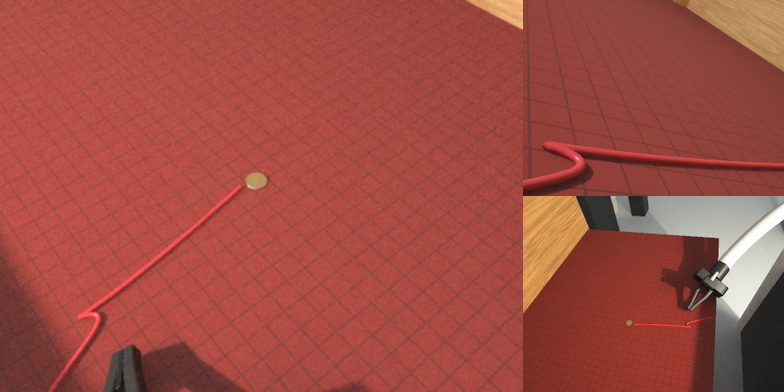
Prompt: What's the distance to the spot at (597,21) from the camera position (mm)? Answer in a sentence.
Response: The distance from the camera to the spot at (597,21) comes out to 451 mm.

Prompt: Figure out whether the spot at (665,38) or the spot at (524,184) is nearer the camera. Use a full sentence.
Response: Weighing the spot at (524,184) against the spot at (665,38) for camera distance, the nearer is the spot at (524,184).

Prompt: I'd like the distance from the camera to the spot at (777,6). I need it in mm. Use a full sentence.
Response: Relative to the camera, the spot at (777,6) sits at a depth of 1036 mm.

